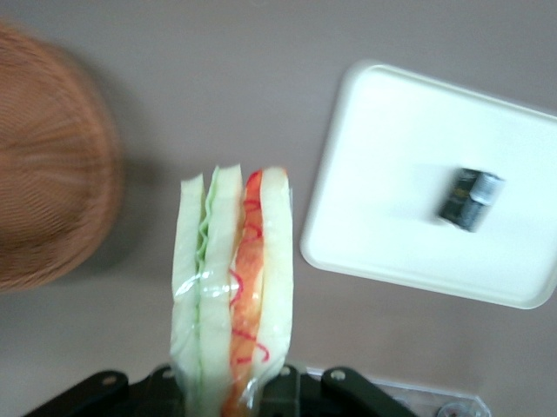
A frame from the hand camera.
How distant is point 342,176 from the sandwich at 231,295? [inches] Answer: about 13.7 inches
